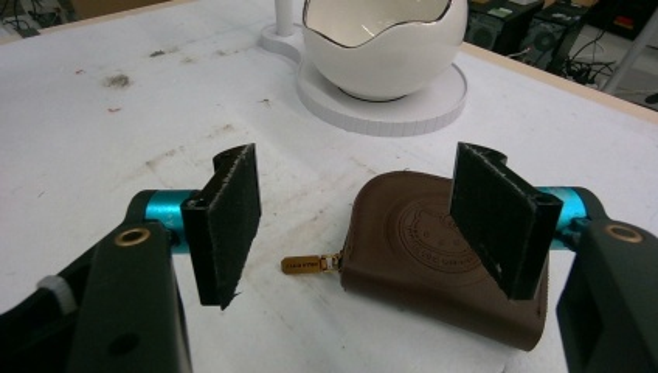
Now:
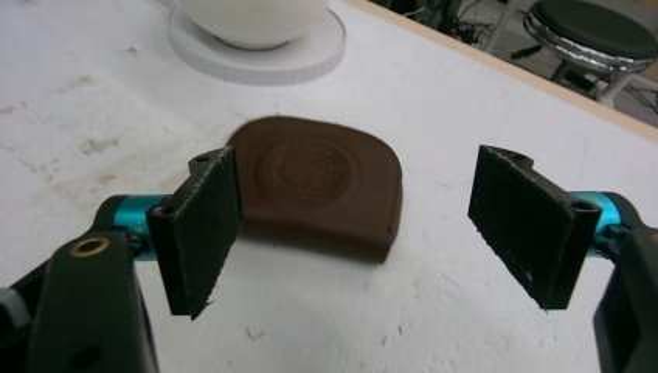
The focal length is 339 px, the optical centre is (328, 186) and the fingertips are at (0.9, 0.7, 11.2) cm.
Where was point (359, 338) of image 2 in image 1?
out of view
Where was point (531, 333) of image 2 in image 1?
out of view
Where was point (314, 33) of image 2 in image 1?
[434, 84]
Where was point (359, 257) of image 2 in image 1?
[500, 337]
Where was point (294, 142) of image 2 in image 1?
[424, 200]
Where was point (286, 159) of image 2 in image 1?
[418, 218]
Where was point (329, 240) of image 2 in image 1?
[467, 314]
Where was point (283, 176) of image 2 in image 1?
[415, 236]
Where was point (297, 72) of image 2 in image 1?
[418, 123]
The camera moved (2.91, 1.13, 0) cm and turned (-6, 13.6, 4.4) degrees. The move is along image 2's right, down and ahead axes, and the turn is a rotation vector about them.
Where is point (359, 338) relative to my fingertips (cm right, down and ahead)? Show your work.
In image 1: out of view, so can't triangulate
Depth by eye ≈ 16.5 cm
Right of the camera = (x - centre x) × depth / focal length = (359 - 328) × 16.5 / 339 = 1.5 cm
Down from the camera = (y - centre y) × depth / focal length = (338 - 186) × 16.5 / 339 = 7.4 cm
From the fingertips = (right, down, depth) - fingertips = (1.5, 7.4, 16.5) - (0.9, 0.7, 11.2) = (0.6, 6.7, 5.3) cm
Between the fingers? no
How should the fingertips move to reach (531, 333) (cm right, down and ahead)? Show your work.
In image 1: out of view, so can't triangulate
Depth by eye ≈ 18.0 cm
Right of the camera ≈ 10.9 cm
Down from the camera ≈ 7.9 cm
From the fingertips = (right, down, depth) - fingertips = (10.9, 7.9, 18.0) - (0.9, 0.7, 11.2) = (10.0, 7.2, 6.8) cm
Between the fingers? no
